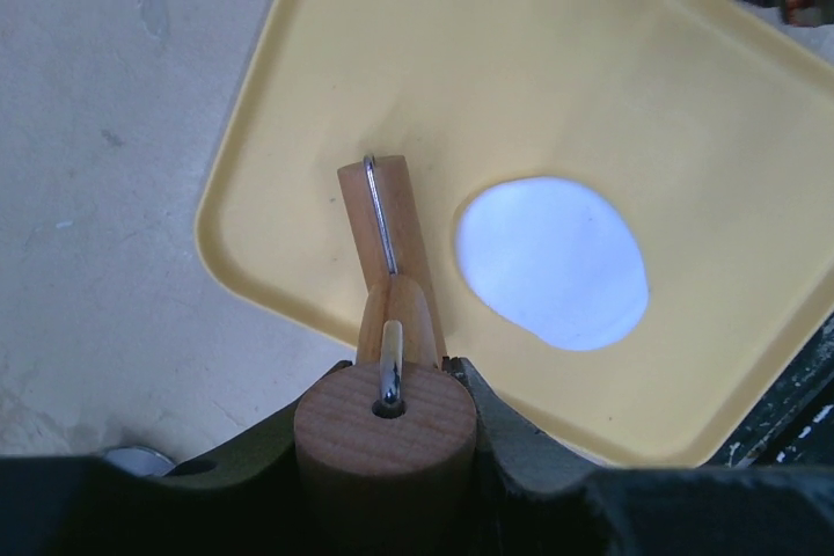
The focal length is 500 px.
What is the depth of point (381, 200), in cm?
20.8
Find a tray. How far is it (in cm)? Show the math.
Position in the image: (744, 139)
Opposite edges: (257, 46), (833, 308)
Apparent span = √((833 - 257)² + (308 - 46)²) = 633 px
Real span ≈ 32.2 cm
Distance from the camera = focal length × real span / apparent span = 500 × 32.2 / 633 = 25.4 cm
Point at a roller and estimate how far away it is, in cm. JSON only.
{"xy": [388, 226], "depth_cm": 20.8}
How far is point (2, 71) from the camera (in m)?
0.228
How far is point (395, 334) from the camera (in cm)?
11.4
